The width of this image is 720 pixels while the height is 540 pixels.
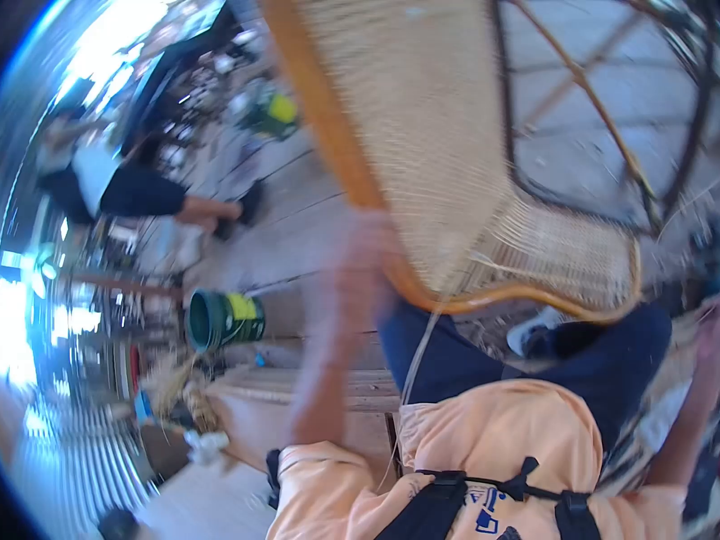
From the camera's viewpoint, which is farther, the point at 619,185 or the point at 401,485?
the point at 619,185

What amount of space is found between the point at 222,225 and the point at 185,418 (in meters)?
1.265

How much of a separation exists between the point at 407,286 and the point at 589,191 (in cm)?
74.6

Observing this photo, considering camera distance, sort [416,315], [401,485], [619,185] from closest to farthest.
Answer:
[401,485]
[416,315]
[619,185]

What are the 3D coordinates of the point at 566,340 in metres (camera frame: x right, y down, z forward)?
(0.472, 0.162, 0.490)

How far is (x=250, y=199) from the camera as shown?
160.7 centimetres

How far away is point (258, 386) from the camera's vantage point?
3.500 feet

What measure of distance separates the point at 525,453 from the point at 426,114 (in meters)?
0.423

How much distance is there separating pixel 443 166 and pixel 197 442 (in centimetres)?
139.7

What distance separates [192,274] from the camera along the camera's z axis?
206.7 cm

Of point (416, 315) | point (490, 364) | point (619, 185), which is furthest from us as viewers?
point (619, 185)

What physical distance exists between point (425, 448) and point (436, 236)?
13.63 inches

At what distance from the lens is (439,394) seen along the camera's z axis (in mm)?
423

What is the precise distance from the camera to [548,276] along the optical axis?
48.9cm

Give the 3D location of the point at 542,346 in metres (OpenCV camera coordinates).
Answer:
(0.455, 0.192, 0.563)

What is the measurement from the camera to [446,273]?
1.573 feet

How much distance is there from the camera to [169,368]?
4.220ft

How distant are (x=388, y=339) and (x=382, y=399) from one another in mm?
315

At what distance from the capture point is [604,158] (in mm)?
608

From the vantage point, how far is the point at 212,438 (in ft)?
3.113

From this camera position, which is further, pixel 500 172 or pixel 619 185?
pixel 619 185

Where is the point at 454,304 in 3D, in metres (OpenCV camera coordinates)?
(0.188, 0.068, 0.527)

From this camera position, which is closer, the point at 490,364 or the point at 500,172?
the point at 490,364
